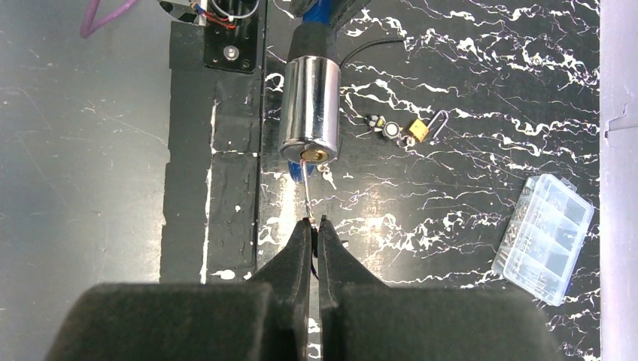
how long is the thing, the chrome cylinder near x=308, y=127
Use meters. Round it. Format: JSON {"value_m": 0.04}
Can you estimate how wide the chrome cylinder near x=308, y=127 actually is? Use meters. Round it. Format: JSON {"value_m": 0.02}
